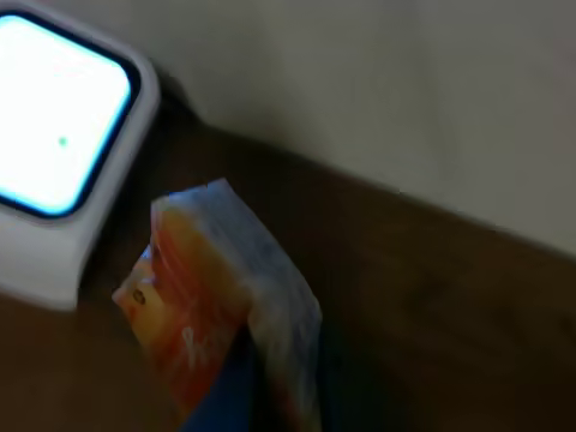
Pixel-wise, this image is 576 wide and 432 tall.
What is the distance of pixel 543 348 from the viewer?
328mm

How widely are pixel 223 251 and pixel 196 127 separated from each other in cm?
20.4

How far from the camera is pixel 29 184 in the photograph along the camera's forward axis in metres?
0.154

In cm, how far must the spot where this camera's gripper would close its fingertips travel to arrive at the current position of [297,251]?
17.8

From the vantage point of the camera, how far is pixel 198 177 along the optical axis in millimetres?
267

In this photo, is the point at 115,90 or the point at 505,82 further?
the point at 505,82

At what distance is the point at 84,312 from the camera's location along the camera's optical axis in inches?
8.24

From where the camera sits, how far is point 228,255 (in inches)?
3.83

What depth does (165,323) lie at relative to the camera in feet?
0.349

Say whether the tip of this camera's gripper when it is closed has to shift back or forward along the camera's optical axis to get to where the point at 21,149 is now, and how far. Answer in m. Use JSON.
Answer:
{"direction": "forward", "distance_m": 0.061}

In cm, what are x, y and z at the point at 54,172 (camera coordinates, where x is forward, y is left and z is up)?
(15.7, 9.6, 1.8)

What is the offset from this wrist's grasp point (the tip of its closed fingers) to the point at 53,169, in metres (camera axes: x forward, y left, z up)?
(0.062, 0.095, 0.053)

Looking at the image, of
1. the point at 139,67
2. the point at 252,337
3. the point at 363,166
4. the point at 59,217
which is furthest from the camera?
the point at 363,166

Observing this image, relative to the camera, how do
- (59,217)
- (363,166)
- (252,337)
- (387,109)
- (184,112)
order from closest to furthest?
(252,337), (59,217), (387,109), (184,112), (363,166)

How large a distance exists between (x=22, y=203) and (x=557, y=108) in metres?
0.279

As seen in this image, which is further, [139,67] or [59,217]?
[139,67]

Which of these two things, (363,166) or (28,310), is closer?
(28,310)

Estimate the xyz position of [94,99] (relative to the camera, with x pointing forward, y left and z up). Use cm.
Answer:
(16.7, 8.5, 5.1)

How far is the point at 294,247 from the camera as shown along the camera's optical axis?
0.897 ft

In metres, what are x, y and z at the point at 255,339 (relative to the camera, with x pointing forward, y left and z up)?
(0.089, 0.008, -0.028)

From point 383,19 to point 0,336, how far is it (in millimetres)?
249

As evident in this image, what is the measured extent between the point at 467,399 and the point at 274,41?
274mm

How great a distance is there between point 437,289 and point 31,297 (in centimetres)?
27.3

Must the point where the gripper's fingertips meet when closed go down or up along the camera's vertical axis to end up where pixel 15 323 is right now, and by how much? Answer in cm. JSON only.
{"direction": "down", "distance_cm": 2.0}

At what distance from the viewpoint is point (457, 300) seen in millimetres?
311

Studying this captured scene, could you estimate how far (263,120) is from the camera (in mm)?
272

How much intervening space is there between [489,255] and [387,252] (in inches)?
4.26
